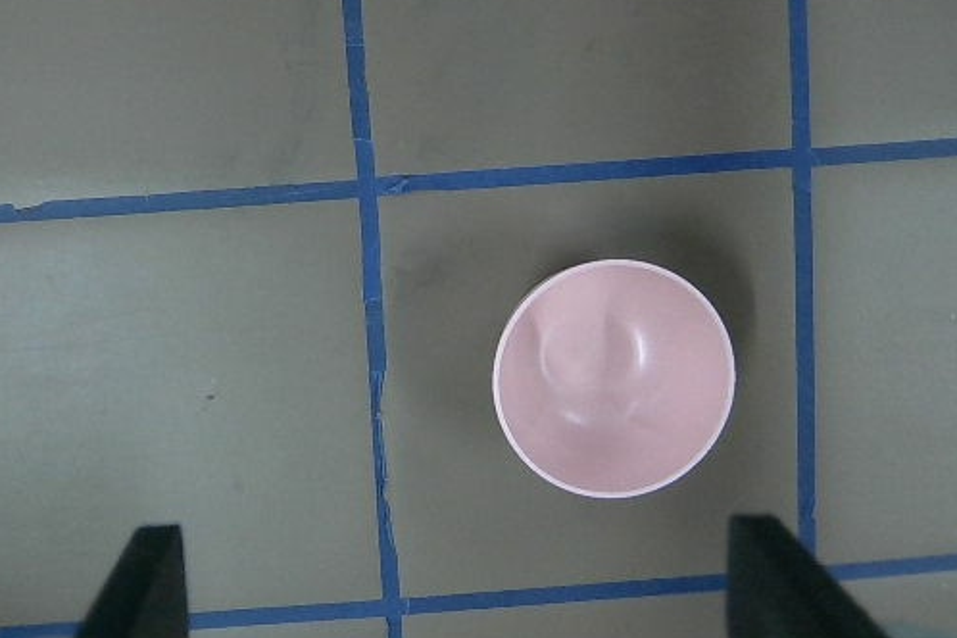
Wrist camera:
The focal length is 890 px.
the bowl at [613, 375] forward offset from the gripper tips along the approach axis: 31.6 centimetres
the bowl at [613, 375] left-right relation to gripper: right
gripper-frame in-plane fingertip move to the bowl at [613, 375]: 10.9 centimetres to the right, 5.9 centimetres down
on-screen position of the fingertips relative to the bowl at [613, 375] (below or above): below
